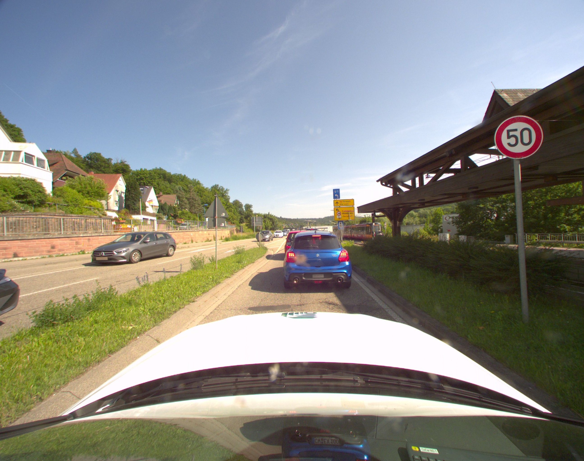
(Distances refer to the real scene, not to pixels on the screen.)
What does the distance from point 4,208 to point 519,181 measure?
2848 centimetres

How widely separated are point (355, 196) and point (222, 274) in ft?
50.3

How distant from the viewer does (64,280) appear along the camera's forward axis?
7.11 metres

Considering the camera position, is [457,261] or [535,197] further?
[535,197]

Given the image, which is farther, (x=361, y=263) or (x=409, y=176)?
(x=409, y=176)

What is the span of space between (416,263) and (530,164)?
452 cm

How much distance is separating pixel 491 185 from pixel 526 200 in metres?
24.3

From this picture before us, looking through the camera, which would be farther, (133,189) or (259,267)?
(133,189)

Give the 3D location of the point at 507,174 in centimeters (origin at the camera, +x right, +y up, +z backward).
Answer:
(476, 122, -492)

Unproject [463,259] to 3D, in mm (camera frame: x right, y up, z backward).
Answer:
(4002, -710, -5216)

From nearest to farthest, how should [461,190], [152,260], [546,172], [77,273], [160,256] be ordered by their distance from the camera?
[546,172] < [461,190] < [77,273] < [152,260] < [160,256]

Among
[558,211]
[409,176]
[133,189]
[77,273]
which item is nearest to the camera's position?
[77,273]

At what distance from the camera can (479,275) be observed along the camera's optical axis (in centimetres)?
464

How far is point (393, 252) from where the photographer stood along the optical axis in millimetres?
8723

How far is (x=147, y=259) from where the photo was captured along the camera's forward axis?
39.6 feet

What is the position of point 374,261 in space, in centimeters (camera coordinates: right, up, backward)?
(309, -124, -859)

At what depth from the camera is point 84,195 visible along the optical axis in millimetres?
25904

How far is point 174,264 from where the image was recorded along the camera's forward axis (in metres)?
10.2

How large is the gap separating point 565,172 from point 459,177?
2.10 meters

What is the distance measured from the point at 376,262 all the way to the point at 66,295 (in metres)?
9.19

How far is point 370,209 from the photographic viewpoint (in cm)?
1260

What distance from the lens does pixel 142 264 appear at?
10.5m

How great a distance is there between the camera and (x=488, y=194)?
817 centimetres
